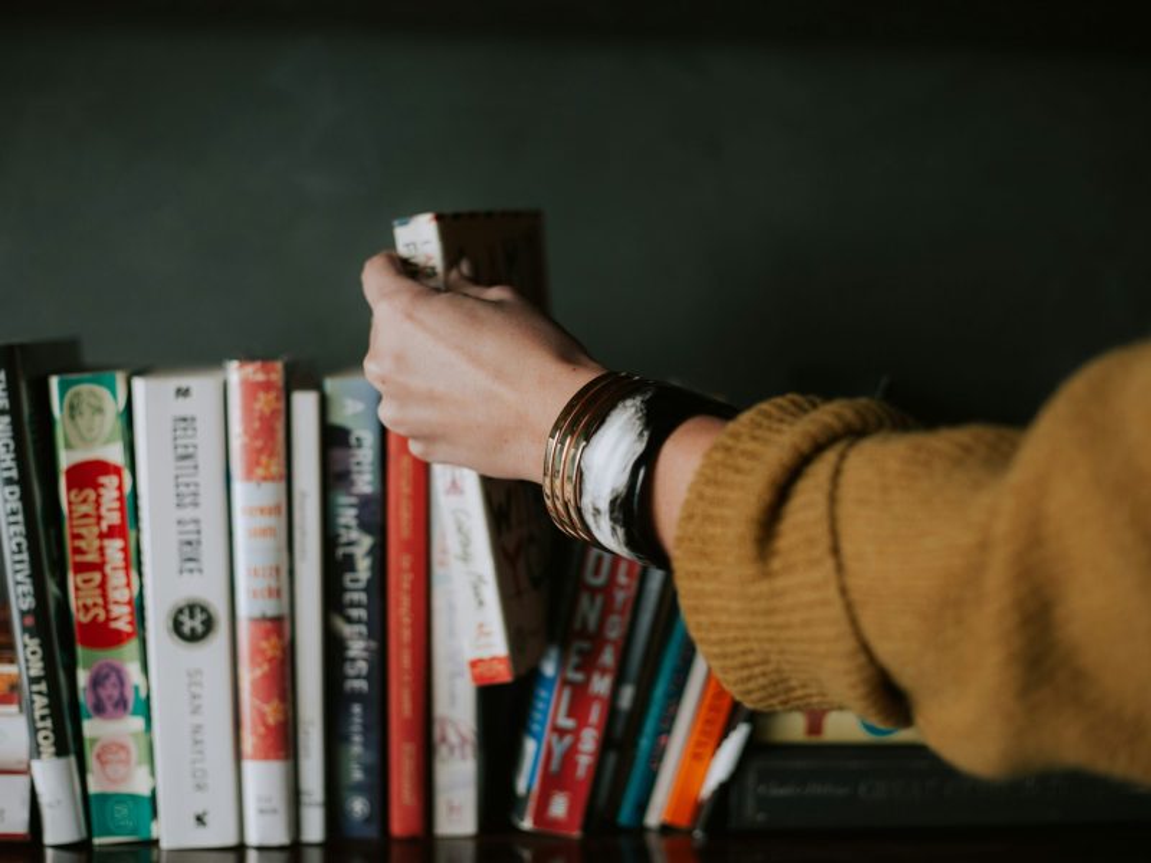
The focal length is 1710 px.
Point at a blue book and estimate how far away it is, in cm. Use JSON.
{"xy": [354, 606], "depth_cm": 81.7}
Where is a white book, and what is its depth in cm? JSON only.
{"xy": [264, 597], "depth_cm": 80.0}
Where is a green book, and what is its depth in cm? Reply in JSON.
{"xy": [105, 600], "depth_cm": 80.1}
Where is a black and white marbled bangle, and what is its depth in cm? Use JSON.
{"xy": [633, 466], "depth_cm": 62.2}
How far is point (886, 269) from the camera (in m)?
0.998
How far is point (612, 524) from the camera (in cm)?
63.3
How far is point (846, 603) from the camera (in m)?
0.559
